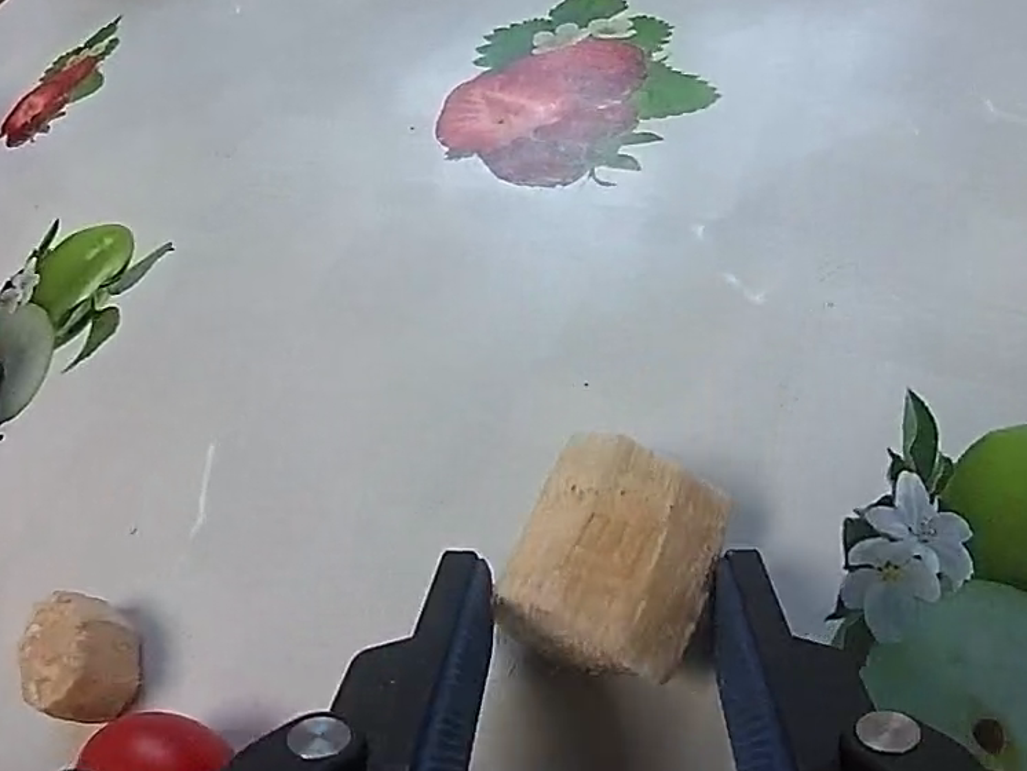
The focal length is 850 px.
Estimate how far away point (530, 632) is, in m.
0.118
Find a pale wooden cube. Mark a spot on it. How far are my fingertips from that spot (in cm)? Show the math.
Where the fingertips would meet: at (601, 592), depth: about 12.9 cm
Pale wooden cube: at (607, 576), depth: about 11.3 cm
Forward = object depth - fingertip depth = 11.3 - 12.9 = -1.6 cm
Right of the fingertips: about 0.1 cm
Down from the fingertips: about -0.7 cm
Total distance = sqrt(forward^2 + right^2 + down^2) = sqrt((-1.6)^2 + 0.1^2 + (-0.7)^2) = 1.7 cm
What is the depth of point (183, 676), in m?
0.142
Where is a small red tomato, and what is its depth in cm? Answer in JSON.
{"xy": [147, 749], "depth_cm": 10.8}
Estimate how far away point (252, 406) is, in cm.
17.7
